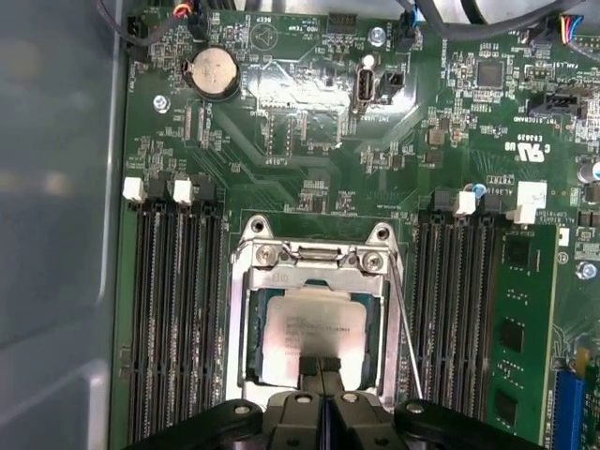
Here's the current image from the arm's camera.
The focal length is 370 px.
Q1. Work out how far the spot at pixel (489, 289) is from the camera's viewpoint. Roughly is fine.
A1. 16 cm

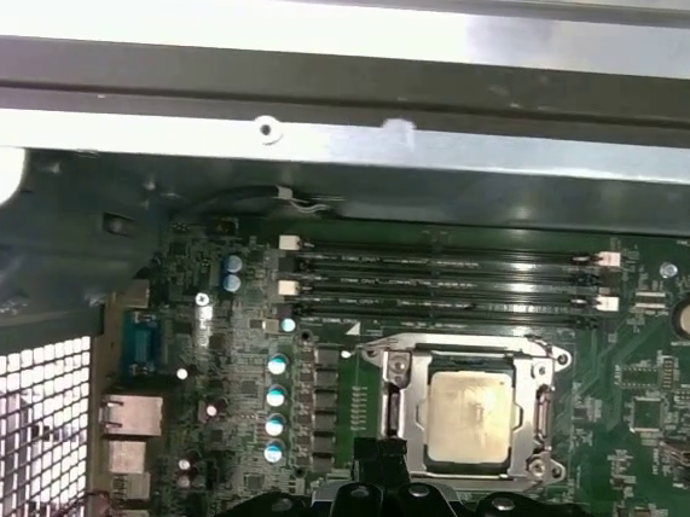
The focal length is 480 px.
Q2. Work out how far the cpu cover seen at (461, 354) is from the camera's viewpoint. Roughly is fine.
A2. 23 cm

